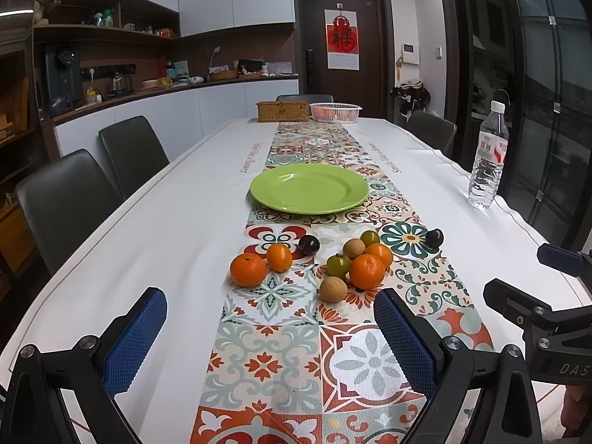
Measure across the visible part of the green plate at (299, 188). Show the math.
Physical size ≈ 21.6 cm
Edge pixels: (250, 189), (368, 189)
Size in pixels = 368 - 250 = 118 px
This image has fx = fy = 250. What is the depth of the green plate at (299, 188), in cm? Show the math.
Depth = focal length · physical size / size in pixels = 250 · 21.6 / 118 = 45.8 cm
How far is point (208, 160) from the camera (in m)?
0.702
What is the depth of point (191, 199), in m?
0.485
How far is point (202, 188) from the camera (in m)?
0.531
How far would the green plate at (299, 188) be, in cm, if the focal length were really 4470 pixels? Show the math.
Depth = focal length · physical size / size in pixels = 4470 · 21.6 / 118 = 818.2 cm
